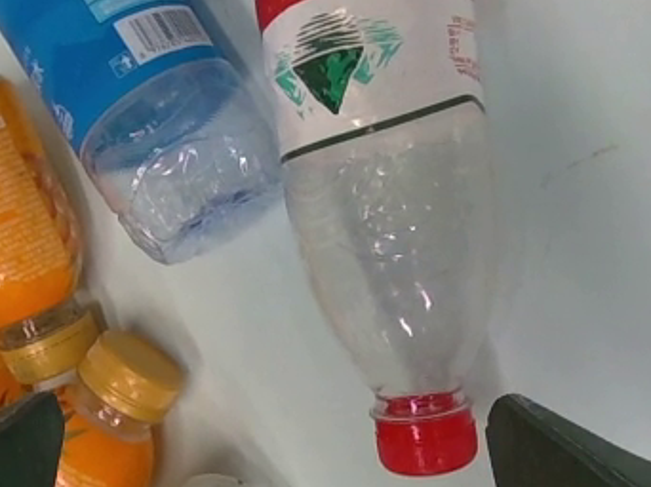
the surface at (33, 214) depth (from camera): 28 cm
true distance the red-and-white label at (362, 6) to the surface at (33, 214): 15 cm
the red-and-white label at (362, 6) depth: 20 cm
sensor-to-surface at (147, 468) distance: 29 cm
